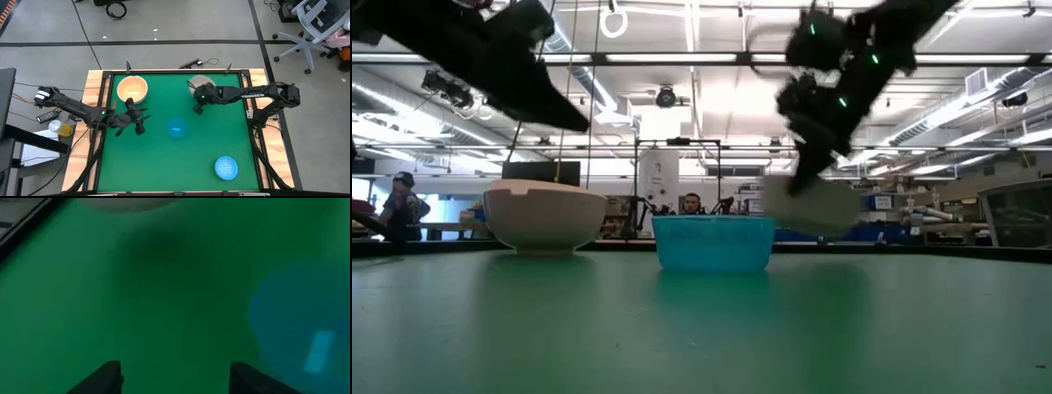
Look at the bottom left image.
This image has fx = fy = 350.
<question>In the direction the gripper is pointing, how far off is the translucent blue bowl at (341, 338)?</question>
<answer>16.9 cm</answer>
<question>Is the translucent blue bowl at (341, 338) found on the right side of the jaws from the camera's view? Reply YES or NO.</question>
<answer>YES</answer>
